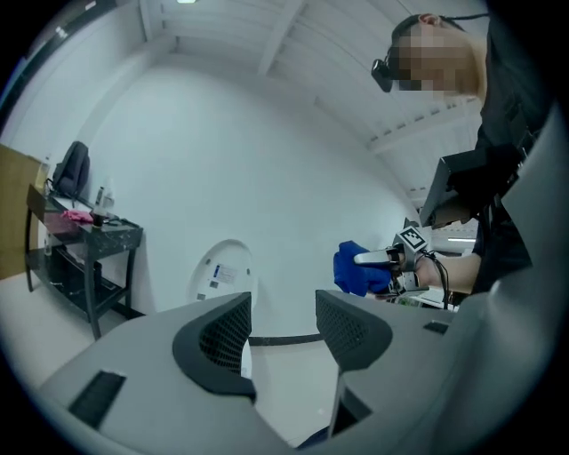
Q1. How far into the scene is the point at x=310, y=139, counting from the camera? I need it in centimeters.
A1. That's 133.7 cm.

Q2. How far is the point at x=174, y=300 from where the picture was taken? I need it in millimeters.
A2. Close to 736 mm.

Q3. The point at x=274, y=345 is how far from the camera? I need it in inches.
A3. Approximately 44.2 in.

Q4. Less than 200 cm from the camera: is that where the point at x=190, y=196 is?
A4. Yes

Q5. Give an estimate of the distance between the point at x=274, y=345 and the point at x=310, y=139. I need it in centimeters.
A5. I'd say 226.4 cm.

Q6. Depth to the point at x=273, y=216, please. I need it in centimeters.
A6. Approximately 110.1 cm.

